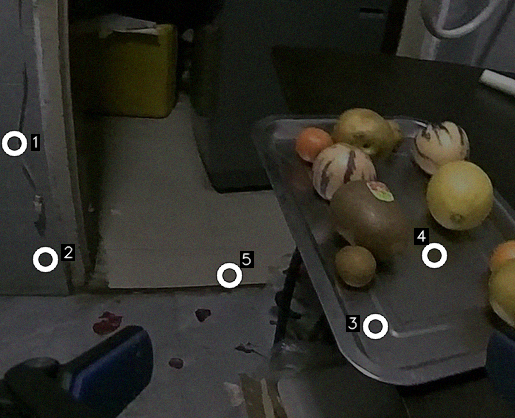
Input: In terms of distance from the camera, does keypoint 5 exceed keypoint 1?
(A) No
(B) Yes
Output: B
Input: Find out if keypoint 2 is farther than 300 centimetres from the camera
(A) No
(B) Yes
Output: A
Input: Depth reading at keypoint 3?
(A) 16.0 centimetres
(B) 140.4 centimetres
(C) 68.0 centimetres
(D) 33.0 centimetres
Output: D
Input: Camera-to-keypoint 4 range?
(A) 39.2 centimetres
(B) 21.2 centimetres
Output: A
